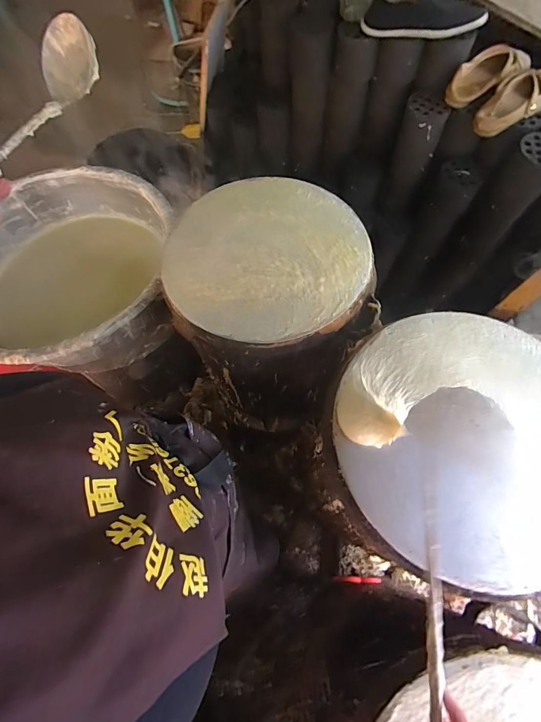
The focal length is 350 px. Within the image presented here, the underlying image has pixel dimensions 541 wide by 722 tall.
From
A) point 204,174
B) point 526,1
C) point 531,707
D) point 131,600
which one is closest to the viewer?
point 131,600

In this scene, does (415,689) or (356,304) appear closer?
(415,689)

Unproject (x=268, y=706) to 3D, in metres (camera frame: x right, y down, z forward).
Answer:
(-0.005, 0.847, 0.856)

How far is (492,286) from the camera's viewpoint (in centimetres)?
110.6

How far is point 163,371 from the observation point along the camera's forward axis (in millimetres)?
1099

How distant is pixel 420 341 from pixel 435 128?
60.3 centimetres

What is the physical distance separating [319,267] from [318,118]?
0.620m

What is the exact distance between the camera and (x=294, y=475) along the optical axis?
3.994 ft

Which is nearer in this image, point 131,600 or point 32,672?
point 32,672

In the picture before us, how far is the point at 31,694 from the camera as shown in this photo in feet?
0.564

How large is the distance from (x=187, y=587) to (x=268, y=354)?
37.5cm

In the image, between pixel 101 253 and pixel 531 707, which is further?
pixel 101 253

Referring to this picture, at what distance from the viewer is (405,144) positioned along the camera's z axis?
2.811 feet

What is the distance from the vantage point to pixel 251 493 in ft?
4.159

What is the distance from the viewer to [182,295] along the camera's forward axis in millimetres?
604

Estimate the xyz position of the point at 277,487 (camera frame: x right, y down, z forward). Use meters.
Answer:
(0.025, 0.454, 1.249)

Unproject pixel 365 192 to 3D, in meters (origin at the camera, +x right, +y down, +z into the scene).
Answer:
(0.277, -0.489, 1.011)

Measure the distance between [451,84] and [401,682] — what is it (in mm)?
1071

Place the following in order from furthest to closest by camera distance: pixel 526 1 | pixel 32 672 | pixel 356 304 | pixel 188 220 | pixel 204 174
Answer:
pixel 204 174 > pixel 526 1 > pixel 188 220 > pixel 356 304 > pixel 32 672

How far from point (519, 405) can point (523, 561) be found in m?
0.197

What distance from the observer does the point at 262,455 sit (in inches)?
51.58

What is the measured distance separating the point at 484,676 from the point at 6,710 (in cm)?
46.1

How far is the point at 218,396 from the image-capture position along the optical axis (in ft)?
4.111
